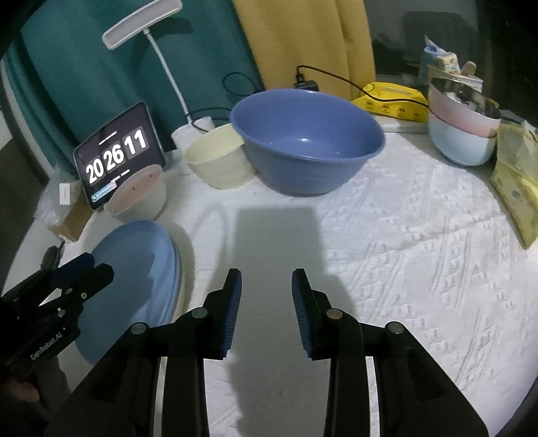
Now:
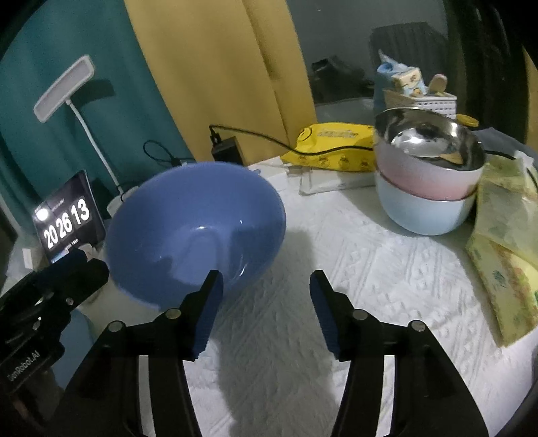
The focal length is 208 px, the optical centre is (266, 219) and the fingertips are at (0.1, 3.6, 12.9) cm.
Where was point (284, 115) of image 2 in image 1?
[352, 70]
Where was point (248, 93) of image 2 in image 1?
[326, 48]
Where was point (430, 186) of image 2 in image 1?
[468, 123]
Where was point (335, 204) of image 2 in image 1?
[396, 140]
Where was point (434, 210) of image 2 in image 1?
[470, 142]
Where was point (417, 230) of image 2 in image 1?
[458, 158]
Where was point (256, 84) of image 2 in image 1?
[333, 42]
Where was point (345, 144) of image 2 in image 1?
[403, 97]
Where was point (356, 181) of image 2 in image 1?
[411, 127]
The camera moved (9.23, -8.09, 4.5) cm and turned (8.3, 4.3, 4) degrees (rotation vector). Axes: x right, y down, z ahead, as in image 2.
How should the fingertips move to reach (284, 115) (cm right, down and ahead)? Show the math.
Same point in image 1: (352, 70)
Lens distortion: too large to triangulate
Depth ≈ 30.2 cm
Right of the camera ≈ 3.0 cm
Down from the camera ≈ -16.6 cm
Offset = (right, down, depth) - fingertips = (3.0, -16.6, 30.2) - (0.1, 3.6, 12.9) = (2.9, -20.2, 17.3) cm
Would closing now pinch that exact spot? no
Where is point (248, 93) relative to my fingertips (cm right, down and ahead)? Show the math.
Same point in image 1: (326, 48)
Lens distortion: too large to triangulate
Depth ≈ 26.9 cm
Right of the camera ≈ -2.7 cm
Down from the camera ≈ -18.7 cm
Offset = (right, down, depth) - fingertips = (-2.7, -18.7, 26.9) - (0.1, 3.6, 12.9) = (-2.8, -22.3, 14.0) cm
Would closing now pinch that exact spot? no
